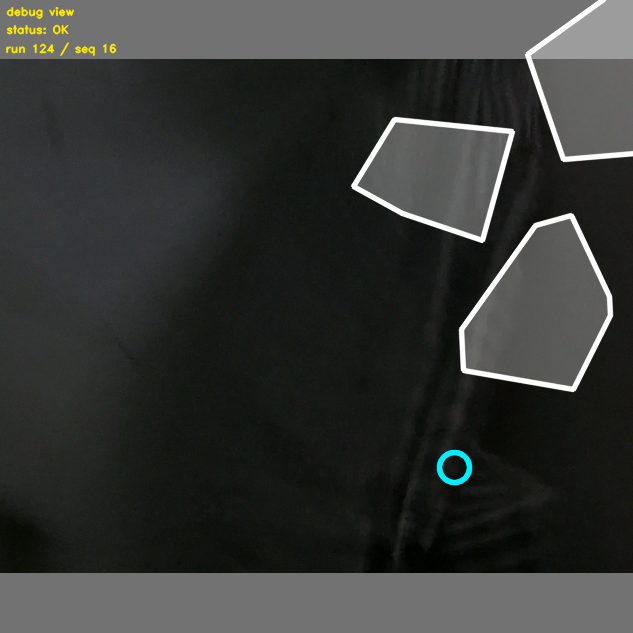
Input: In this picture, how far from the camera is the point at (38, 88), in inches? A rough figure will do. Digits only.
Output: 24
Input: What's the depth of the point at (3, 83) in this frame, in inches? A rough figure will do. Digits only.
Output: 23
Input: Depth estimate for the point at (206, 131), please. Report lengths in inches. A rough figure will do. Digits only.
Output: 26
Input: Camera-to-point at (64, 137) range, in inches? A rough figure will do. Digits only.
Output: 26
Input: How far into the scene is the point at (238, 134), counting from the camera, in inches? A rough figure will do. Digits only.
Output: 26
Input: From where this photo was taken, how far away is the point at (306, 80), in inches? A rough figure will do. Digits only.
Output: 23
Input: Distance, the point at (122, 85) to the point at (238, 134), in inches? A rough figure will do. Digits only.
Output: 6
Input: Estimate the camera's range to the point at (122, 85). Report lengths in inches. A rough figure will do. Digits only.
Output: 24
